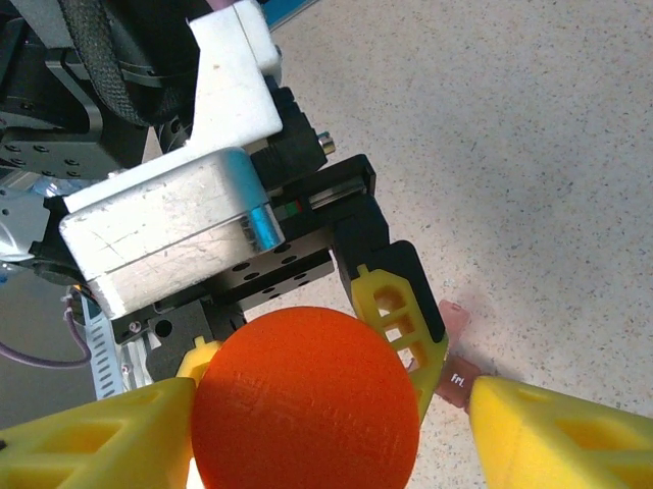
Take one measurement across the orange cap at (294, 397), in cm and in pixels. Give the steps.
Real size ≈ 4.7 cm
Edges: (195, 397), (415, 397)
Size in pixels = 415 - 195 = 220 px
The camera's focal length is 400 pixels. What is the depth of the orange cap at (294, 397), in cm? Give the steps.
Distance = focal length · real size / size in pixels = 400 · 4.7 / 220 = 8.5 cm
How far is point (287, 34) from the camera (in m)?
0.583
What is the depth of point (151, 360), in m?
0.139
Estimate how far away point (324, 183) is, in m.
0.149
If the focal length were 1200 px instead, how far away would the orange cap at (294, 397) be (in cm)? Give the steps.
Distance = focal length · real size / size in pixels = 1200 · 4.7 / 220 = 25.6 cm
